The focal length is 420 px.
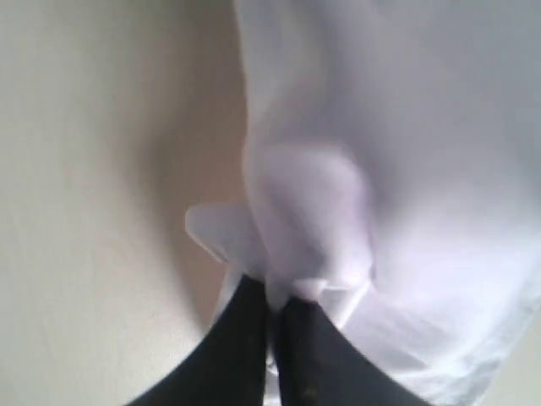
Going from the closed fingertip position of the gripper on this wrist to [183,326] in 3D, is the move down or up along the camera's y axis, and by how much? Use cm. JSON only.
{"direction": "down", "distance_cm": 2.7}

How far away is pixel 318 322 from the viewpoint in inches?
3.45

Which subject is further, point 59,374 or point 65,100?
point 59,374

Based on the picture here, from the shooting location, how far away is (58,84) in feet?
0.422

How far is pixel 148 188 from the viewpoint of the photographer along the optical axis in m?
0.153

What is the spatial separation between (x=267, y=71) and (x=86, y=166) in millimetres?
70

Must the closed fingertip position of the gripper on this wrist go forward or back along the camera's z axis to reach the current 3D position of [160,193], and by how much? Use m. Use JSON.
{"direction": "forward", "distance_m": 0.036}

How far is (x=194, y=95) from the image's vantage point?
0.470ft

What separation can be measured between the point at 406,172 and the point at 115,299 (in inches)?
4.93

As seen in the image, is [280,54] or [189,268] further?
[189,268]

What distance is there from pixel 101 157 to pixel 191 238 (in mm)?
46

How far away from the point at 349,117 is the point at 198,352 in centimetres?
9.7

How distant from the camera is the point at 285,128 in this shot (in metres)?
0.144

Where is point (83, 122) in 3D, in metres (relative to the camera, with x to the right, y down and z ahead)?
(-0.060, -0.021, 0.136)

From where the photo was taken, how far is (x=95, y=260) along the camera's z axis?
6.26 inches

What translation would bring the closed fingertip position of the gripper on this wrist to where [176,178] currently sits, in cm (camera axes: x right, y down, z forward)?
(-3.6, -3.7, 3.5)

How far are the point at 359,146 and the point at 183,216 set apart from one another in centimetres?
7.2

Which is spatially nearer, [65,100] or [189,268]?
[65,100]

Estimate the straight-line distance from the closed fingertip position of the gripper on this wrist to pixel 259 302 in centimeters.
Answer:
2.5

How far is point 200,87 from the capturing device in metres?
0.143

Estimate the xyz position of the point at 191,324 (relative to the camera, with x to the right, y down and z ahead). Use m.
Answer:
(-0.034, 0.060, 0.184)

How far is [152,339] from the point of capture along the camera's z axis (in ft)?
0.594

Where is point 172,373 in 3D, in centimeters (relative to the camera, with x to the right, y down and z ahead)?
(-1.6, 3.1, 7.0)

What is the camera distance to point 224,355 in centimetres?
7.5

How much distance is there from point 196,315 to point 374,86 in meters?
0.120
